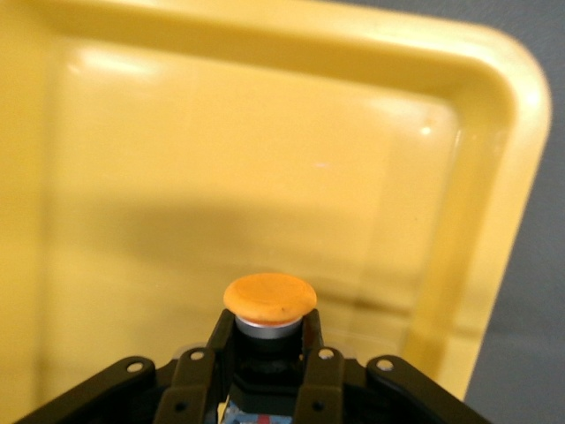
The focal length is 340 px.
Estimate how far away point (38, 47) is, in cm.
17.3
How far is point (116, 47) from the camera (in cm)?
17.6
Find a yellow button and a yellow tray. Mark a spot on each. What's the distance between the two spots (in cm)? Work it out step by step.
Yellow button: pixel (266, 299), depth ≈ 13.8 cm
Yellow tray: pixel (192, 146), depth ≈ 18.1 cm
Offset in the image plane ≈ 8.2 cm
Depth offset = 18.1 - 13.8 = 4.3 cm
Straight-line distance = sqrt(offset in the image plane^2 + depth offset^2) = sqrt(8.2^2 + 4.3^2) = 9.3 cm
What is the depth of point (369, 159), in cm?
17.2
